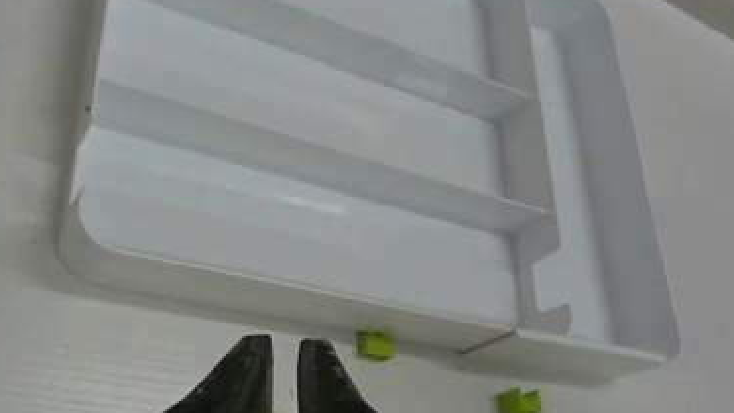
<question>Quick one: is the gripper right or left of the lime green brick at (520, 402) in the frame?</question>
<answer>left</answer>
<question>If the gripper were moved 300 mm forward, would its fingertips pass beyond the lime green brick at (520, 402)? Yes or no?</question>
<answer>yes</answer>
